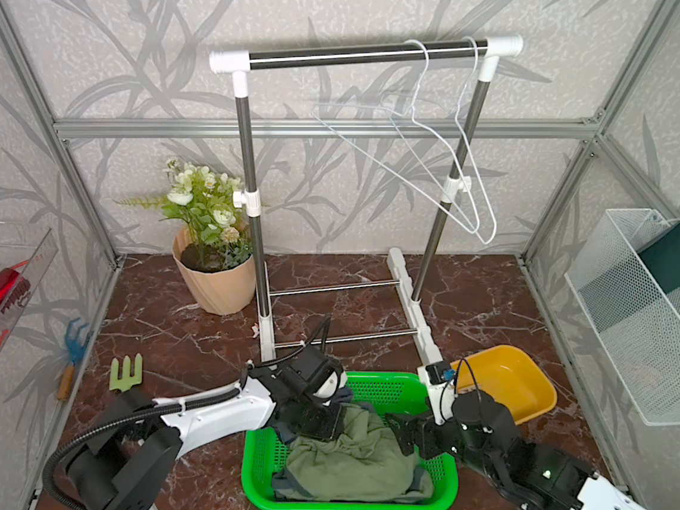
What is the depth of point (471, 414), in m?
0.570
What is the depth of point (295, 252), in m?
1.251
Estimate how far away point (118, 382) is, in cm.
97.6
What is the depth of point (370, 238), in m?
1.237
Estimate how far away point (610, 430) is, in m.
0.955
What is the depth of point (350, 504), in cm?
74.3
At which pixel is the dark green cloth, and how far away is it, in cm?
(667, 258), 74.8 cm
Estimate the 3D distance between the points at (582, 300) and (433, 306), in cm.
33.4
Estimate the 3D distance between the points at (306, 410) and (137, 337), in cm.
53.1
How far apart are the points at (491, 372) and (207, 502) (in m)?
0.651
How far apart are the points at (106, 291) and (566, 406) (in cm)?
117.3
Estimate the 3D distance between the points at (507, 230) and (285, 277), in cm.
62.9
